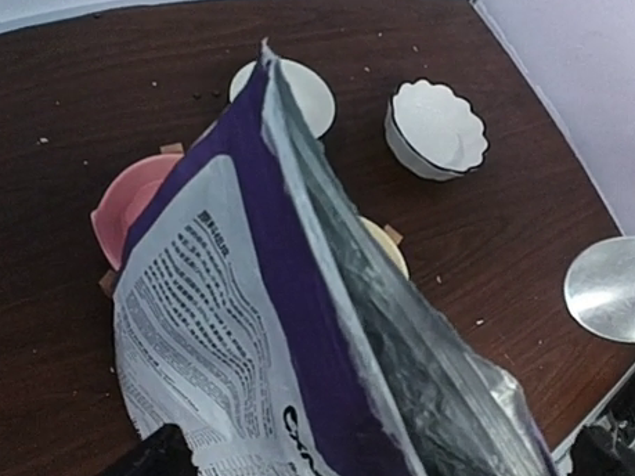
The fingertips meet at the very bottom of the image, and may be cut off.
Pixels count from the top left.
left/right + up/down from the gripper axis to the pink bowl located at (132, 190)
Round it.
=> Left 0.22 m / down 0.04 m.
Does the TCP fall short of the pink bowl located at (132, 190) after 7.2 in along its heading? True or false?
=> True.
